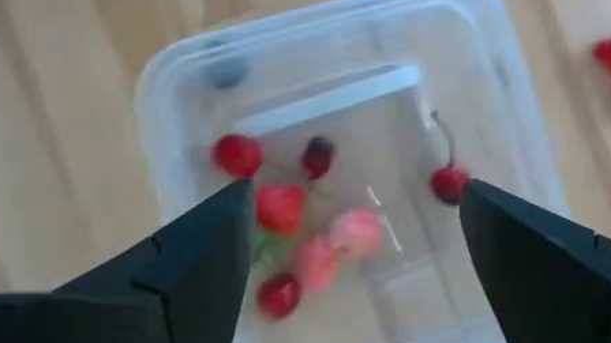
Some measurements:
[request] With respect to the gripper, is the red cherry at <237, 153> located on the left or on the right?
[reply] left
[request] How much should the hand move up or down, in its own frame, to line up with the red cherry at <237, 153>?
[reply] down: 4.6 centimetres
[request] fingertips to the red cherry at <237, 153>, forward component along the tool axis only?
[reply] 12.6 centimetres
